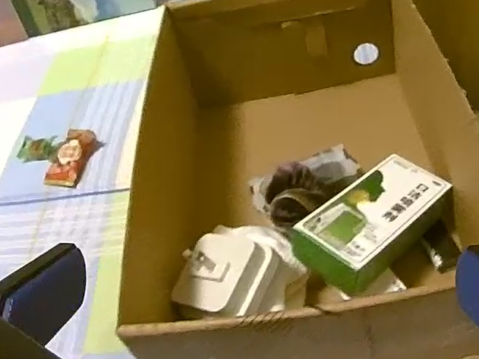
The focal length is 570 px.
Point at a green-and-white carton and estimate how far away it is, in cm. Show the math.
Pixel: (368, 222)
Endpoints: (344, 189), (403, 253)
Apparent span = √((403 - 344)² + (253 - 189)²) = 87 px
Real span ≈ 6.1 cm
Distance = focal length × real span / apparent span = 570 × 6.1 / 87 = 40.0 cm
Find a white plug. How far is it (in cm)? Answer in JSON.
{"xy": [228, 272], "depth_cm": 34.3}
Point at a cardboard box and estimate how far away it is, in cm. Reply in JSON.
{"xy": [448, 86], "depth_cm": 36.9}
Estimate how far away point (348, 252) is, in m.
0.346
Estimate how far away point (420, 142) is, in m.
0.495
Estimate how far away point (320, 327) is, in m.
0.255
